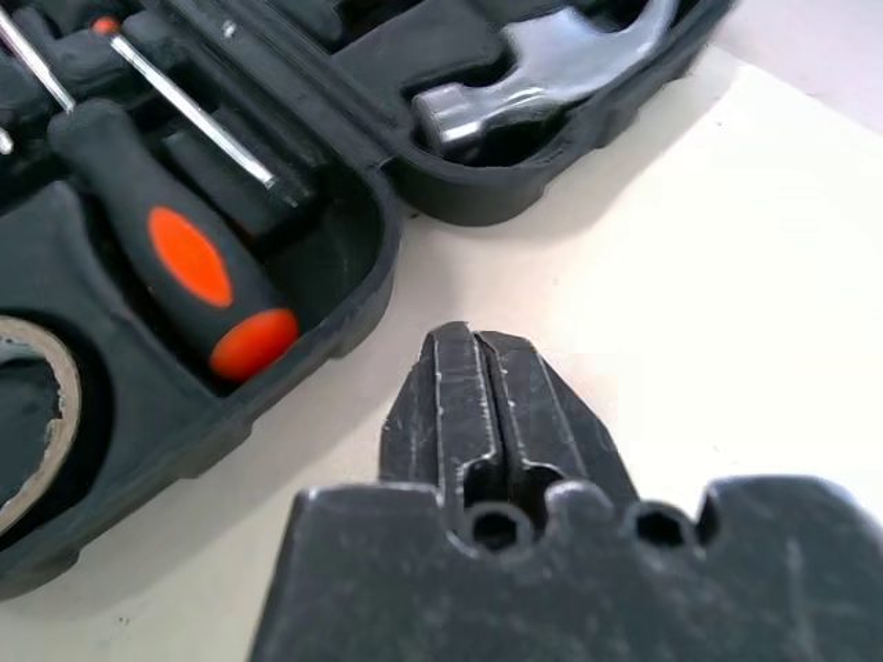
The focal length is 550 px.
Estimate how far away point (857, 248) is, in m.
0.173
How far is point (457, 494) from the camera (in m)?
0.062
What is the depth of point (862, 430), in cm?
14.8
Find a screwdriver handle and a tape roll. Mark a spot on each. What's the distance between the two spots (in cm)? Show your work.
Screwdriver handle: pixel (213, 290), depth ≈ 13.1 cm
Tape roll: pixel (25, 341), depth ≈ 12.6 cm
Gap across the image ≈ 4.4 cm
Depth gap = 13.1 - 12.6 = 0.5 cm
Straight-line distance = √(gap across the image² + depth gap²) = √(4.4² + 0.5²) = 4.4 cm
